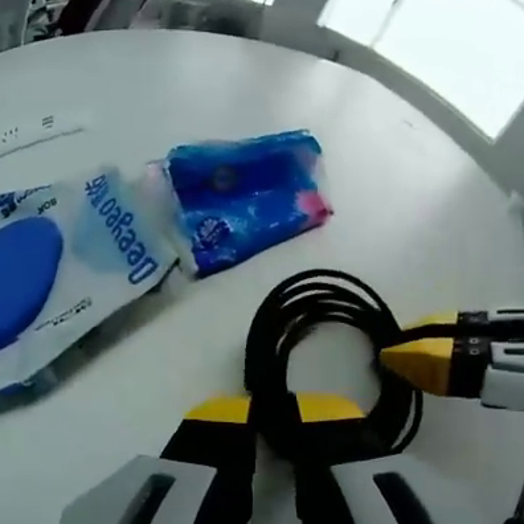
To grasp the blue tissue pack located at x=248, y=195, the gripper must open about 2.9 inches.
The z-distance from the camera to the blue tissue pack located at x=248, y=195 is 7.4 inches.
